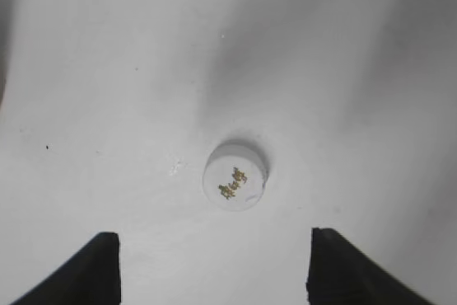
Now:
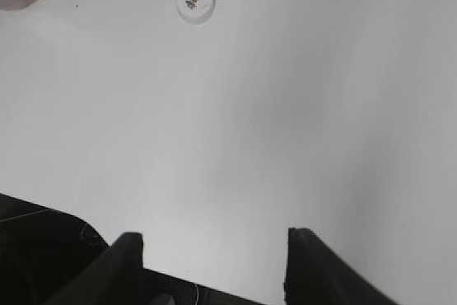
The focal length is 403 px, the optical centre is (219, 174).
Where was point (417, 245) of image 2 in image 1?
out of view
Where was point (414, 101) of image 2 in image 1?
out of view
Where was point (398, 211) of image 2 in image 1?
out of view
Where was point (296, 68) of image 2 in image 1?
hidden
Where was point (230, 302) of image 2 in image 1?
hidden
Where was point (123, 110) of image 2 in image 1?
hidden
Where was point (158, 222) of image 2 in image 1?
out of view
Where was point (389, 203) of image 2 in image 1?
out of view
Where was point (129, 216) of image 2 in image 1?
out of view
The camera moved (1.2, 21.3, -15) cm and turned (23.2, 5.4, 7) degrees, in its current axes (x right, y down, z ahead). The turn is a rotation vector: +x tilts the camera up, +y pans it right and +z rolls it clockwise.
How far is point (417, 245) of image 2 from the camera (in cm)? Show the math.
Same point in image 1: out of view, so can't triangulate
Depth by eye ≈ 32.3 cm
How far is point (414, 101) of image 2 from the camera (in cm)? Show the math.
Same point in image 1: out of view, so can't triangulate
Depth by eye ≈ 32.0 cm
